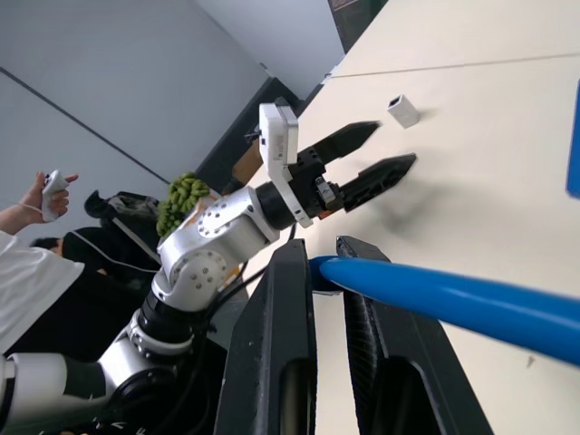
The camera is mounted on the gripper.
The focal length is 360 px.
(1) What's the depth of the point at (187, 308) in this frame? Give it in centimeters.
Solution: 33.5
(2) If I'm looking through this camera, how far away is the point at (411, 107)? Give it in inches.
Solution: 16.0
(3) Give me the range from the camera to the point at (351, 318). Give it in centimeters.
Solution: 7.9
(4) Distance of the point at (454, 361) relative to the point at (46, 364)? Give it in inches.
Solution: 14.4
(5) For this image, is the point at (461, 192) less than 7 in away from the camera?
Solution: No
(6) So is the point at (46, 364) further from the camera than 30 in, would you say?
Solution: No
